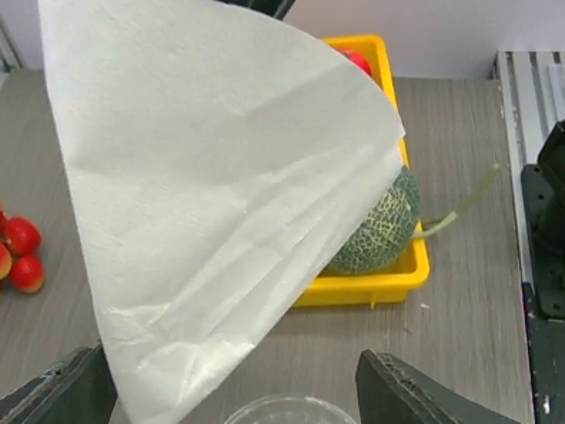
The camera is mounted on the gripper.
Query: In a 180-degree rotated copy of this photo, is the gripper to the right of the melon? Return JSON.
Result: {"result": "yes"}
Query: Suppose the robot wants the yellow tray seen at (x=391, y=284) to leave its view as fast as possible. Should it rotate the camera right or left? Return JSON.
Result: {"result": "left"}
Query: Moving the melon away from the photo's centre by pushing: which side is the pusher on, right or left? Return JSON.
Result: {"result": "left"}
